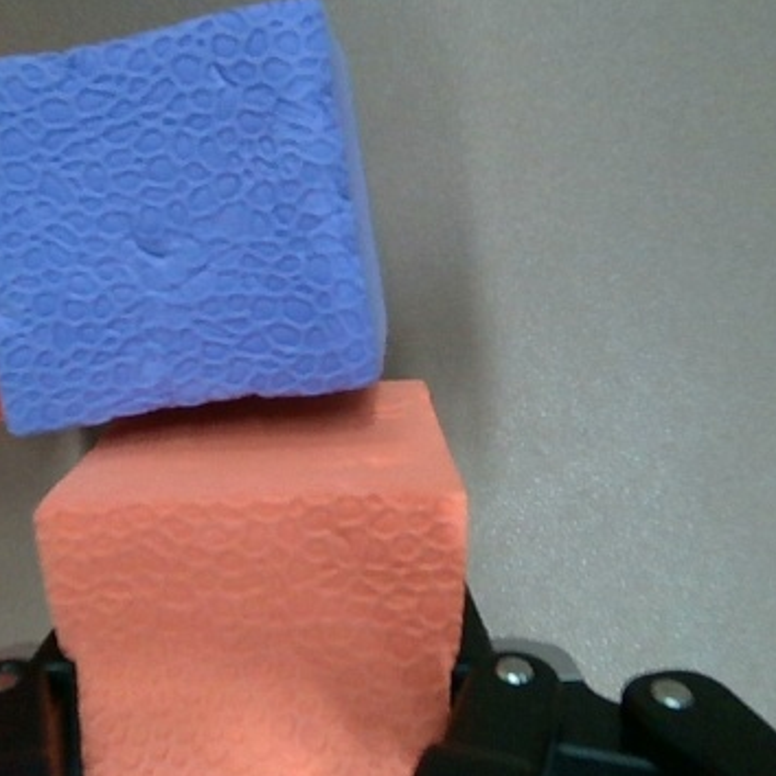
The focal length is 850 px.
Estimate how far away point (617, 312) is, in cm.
18.3
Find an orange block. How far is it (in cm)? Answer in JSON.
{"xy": [257, 614], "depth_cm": 11.6}
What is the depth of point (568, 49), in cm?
17.8
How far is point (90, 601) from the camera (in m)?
0.116
